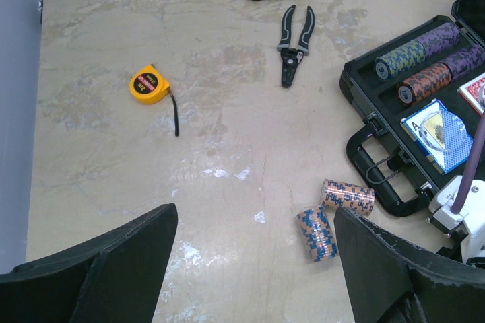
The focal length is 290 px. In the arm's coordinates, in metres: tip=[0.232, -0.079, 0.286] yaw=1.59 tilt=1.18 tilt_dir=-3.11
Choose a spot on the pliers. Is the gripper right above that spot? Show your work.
Pliers: at (292, 55)
Where the gripper would land: (267, 246)
Offset right in the picture: about 0.042 m
Offset up in the picture: about 0.318 m
Picture right, in the arm's axes = (cos(yaw), sin(yaw)) = (cos(1.59), sin(1.59)) = (-0.019, 1.000)
Picture up, in the arm's axes = (-sin(yaw), cos(yaw)) = (-1.000, -0.019)
Move = offset right * picture right + offset up * picture up = 0.042 * (-0.019, 1.000) + 0.318 * (-1.000, -0.019) = (-0.319, 0.036) m
New position = tip + move = (0.232, -0.079) + (-0.319, 0.036) = (-0.087, -0.043) m
Distance to move = sqrt((-0.319)^2 + 0.036^2) = 0.321 m
Lined up (within 0.02 m)? 0.321 >= 0.02, so no
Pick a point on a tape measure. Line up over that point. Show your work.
Tape measure: at (149, 87)
Where the gripper would land: (267, 246)
Offset right in the picture: about -0.192 m
Offset up in the picture: about 0.248 m
Picture right, in the arm's axes = (cos(yaw), sin(yaw)) = (cos(1.59), sin(1.59)) = (-0.019, 1.000)
Picture up, in the arm's axes = (-sin(yaw), cos(yaw)) = (-1.000, -0.019)
Move = offset right * picture right + offset up * picture up = -0.192 * (-0.019, 1.000) + 0.248 * (-1.000, -0.019) = (-0.244, -0.197) m
New position = tip + move = (0.232, -0.079) + (-0.244, -0.197) = (-0.012, -0.276) m
Distance to move = sqrt((-0.244)^2 + (-0.197)^2) = 0.314 m
Lined up already (within 0.02 m)? 0.314 >= 0.02, so no
